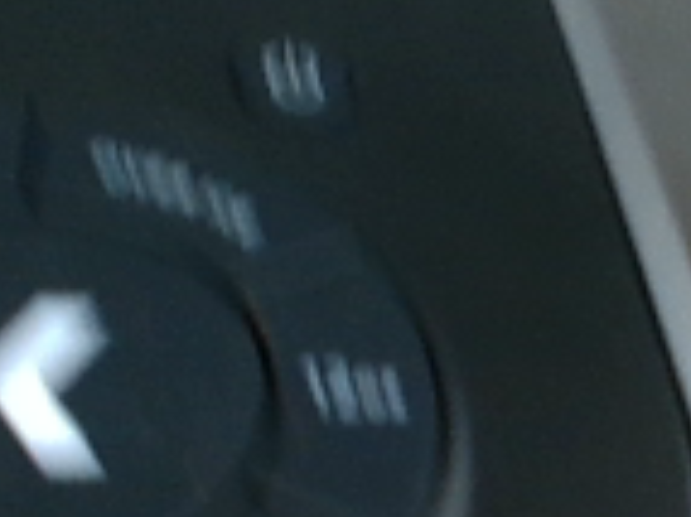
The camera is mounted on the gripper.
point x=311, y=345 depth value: 12 centimetres.
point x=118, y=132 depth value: 14 centimetres.
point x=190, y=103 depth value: 15 centimetres.
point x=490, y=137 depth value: 15 centimetres.
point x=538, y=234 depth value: 14 centimetres.
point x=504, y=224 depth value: 14 centimetres.
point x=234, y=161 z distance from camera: 14 centimetres.
